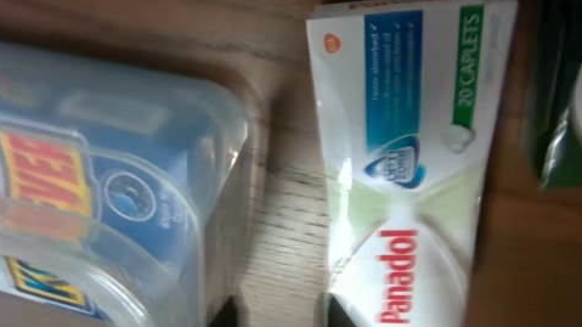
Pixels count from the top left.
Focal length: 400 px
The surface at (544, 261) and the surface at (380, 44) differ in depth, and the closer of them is the surface at (380, 44).
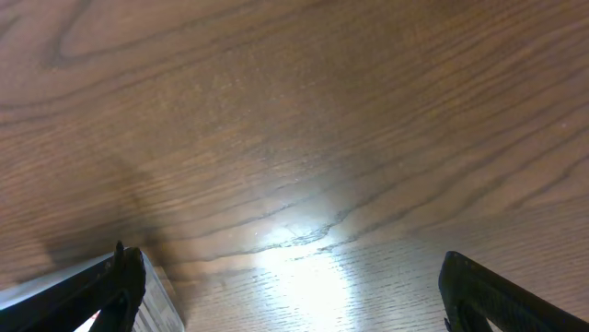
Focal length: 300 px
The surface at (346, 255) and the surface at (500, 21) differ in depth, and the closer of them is the surface at (500, 21).
